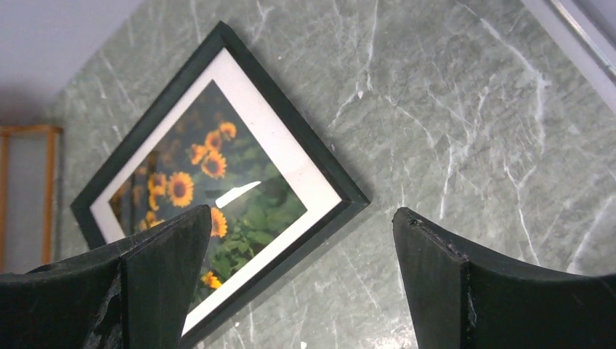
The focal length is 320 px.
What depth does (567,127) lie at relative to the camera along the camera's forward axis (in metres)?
0.317

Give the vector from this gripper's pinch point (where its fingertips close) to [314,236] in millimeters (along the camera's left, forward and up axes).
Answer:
(-6, 252, -62)

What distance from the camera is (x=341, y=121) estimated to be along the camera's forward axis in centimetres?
41.0

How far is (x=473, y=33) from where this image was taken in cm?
35.4

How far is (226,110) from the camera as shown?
47.2cm

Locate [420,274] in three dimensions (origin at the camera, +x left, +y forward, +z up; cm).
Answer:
(-3.8, 11.1, -3.6)

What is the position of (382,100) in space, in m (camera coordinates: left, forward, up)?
(-0.085, 0.391, 0.090)

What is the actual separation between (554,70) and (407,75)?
148 mm

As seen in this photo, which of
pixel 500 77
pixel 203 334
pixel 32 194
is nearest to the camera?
pixel 500 77

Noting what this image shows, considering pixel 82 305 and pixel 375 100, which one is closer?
pixel 82 305

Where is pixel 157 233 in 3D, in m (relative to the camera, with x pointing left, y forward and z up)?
(0.052, 0.104, -0.020)

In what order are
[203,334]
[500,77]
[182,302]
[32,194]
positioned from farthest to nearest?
[32,194] > [203,334] > [500,77] > [182,302]

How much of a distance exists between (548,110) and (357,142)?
0.205m

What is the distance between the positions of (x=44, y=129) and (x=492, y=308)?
795 millimetres

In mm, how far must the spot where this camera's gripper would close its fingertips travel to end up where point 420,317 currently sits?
67

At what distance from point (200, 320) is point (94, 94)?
0.474 metres

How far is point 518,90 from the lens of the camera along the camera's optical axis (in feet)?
1.100

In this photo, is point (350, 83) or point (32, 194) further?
point (32, 194)

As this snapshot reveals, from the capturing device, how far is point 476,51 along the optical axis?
35.2cm

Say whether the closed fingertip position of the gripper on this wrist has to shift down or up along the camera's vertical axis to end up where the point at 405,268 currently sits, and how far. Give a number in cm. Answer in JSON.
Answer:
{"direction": "down", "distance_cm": 2.0}

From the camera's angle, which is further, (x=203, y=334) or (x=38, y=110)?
(x=38, y=110)

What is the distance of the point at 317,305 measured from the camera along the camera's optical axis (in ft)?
1.350

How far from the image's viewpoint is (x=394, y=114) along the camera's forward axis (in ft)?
1.260

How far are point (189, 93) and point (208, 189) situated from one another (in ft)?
0.521

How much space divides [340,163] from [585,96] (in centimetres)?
26.5

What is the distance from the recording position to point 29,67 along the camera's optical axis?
22.98 inches

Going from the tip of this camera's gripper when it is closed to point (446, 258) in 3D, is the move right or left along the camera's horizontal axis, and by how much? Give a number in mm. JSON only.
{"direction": "right", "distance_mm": 43}
